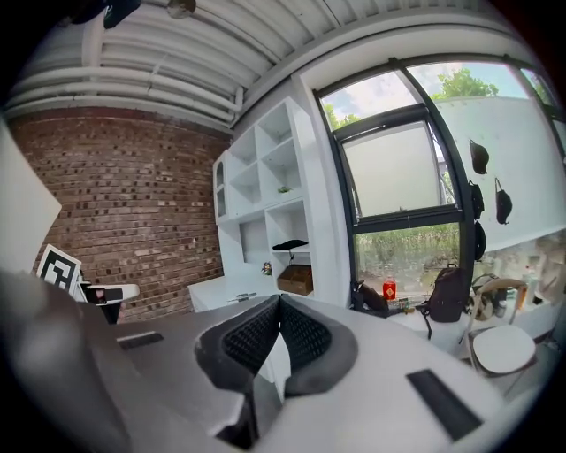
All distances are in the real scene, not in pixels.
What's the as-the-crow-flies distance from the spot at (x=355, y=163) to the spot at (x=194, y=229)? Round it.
63 inches.

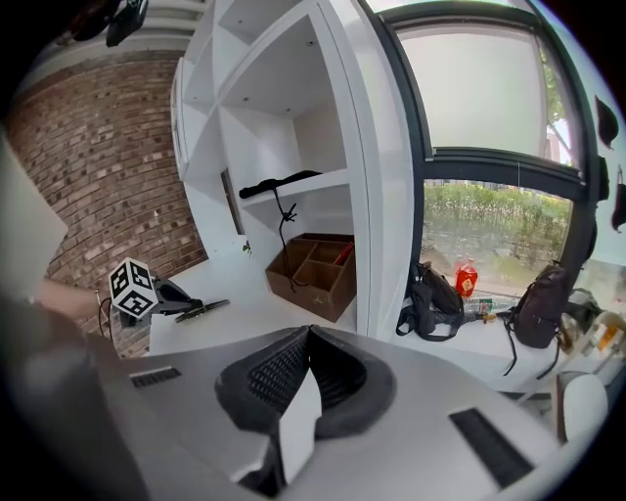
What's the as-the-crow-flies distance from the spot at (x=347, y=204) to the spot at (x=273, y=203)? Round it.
10 inches.

